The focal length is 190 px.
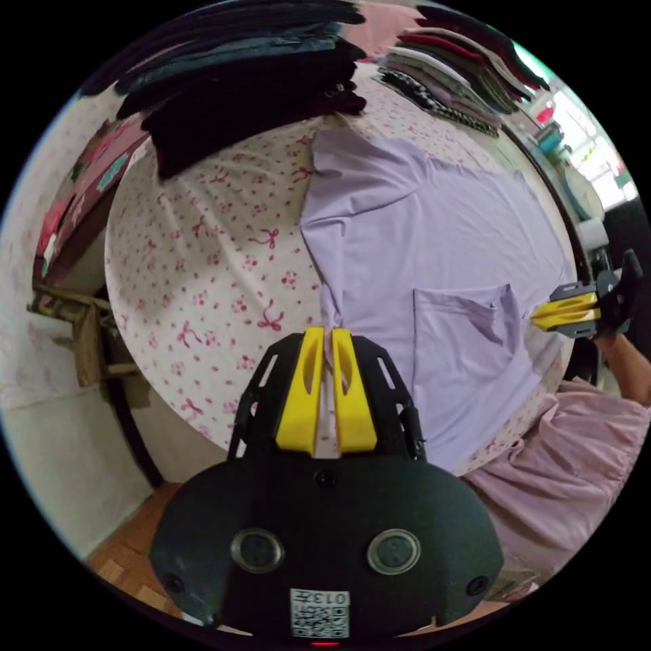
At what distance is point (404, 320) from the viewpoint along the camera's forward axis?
0.203 meters

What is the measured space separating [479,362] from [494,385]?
5.4 cm

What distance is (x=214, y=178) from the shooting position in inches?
7.82

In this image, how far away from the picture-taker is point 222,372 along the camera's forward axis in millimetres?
191

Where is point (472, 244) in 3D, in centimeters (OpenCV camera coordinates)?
(21.6, -12.9, 21.8)

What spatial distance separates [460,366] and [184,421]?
1.173ft

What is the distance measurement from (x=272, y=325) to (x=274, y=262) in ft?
0.232

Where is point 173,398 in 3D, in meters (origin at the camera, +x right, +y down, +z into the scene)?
(-0.194, 0.085, 0.184)

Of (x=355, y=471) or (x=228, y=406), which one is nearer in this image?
(x=355, y=471)

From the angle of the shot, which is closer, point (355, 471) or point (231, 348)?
point (355, 471)

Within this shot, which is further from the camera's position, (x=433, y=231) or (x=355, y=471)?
(x=433, y=231)

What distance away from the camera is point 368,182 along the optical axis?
0.209 m

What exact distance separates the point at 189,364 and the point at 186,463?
15.3 cm

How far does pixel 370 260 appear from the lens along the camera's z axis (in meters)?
0.207

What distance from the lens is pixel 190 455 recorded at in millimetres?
185

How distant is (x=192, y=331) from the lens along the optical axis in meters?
0.190

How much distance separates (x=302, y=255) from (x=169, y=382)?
227 millimetres

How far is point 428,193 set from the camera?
8.74 inches

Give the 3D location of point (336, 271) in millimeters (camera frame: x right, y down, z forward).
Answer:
(9, -63, 198)

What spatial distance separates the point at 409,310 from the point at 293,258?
0.467ft

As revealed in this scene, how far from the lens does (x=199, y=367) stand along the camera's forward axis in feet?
0.619
